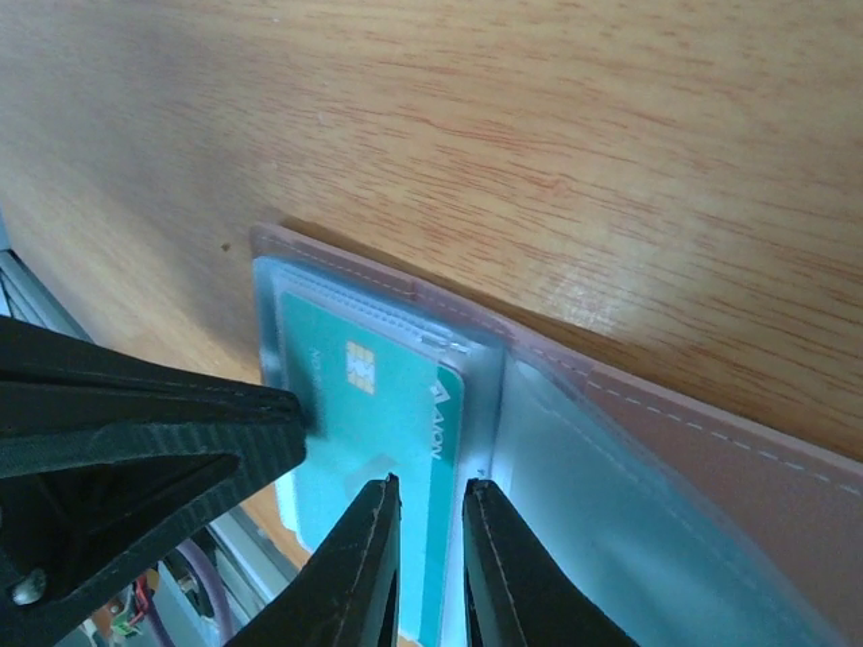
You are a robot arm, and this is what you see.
From the fingertips, the distance to the card holder seen at 672,506 comes to 4 centimetres.
Lining up the fingers on the teal card seen at 382,405 means moving them 1 centimetre to the left and 1 centimetre up.
The teal card seen at 382,405 has a depth from the camera of 11 centimetres.
